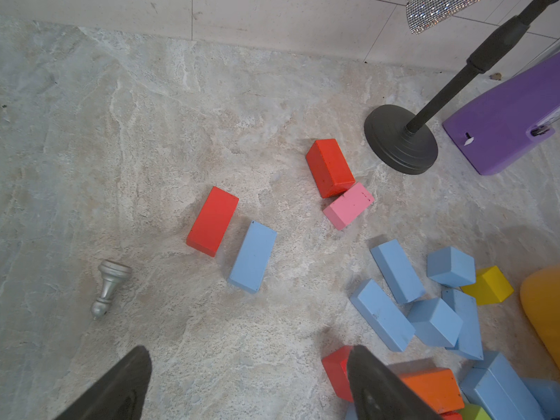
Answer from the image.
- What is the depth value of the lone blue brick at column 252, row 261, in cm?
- The depth is 20.8 centimeters.
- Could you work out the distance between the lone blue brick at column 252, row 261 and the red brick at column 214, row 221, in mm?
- Around 50 millimeters, point to point.
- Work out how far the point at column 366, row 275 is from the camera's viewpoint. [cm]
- About 26.0 centimeters from the camera.
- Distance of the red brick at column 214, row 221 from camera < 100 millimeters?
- no
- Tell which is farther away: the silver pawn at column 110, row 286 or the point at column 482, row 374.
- The point at column 482, row 374 is further.
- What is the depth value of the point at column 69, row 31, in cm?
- It's roughly 26.5 centimeters from the lens.
